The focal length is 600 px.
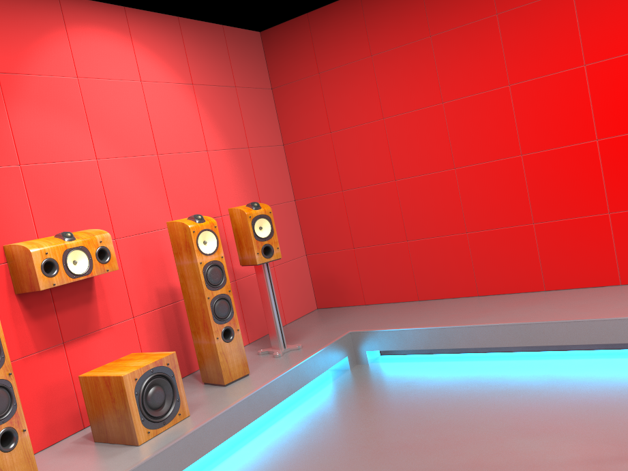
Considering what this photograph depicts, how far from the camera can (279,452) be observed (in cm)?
315

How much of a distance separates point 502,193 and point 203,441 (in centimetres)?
273

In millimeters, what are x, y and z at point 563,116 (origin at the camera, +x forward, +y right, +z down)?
(4116, 1701, -813)

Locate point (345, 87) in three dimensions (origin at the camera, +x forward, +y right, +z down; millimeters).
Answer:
(4953, 257, -1209)

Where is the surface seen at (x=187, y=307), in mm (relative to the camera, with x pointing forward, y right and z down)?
(3749, -786, 448)

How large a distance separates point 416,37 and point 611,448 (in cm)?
319

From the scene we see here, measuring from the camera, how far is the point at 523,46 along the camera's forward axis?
13.7 ft

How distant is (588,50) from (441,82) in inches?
40.0

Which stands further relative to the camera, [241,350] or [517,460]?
[241,350]

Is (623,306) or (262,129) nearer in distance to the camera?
(623,306)

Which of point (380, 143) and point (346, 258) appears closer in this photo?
point (380, 143)

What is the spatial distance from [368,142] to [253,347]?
187 centimetres

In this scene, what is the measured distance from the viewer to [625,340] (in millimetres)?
3400

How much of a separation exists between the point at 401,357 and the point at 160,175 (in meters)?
2.12

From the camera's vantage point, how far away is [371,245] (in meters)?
5.07

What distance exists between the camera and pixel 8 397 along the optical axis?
2.52 metres

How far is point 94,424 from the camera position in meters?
3.11

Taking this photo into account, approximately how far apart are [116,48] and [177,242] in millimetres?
1358

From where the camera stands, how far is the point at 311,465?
291cm

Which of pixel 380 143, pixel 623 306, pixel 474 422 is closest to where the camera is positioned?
pixel 474 422

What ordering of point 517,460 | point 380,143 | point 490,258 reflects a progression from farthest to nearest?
1. point 380,143
2. point 490,258
3. point 517,460

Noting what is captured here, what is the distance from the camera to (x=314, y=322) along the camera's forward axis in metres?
4.95

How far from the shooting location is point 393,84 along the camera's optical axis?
15.5 feet
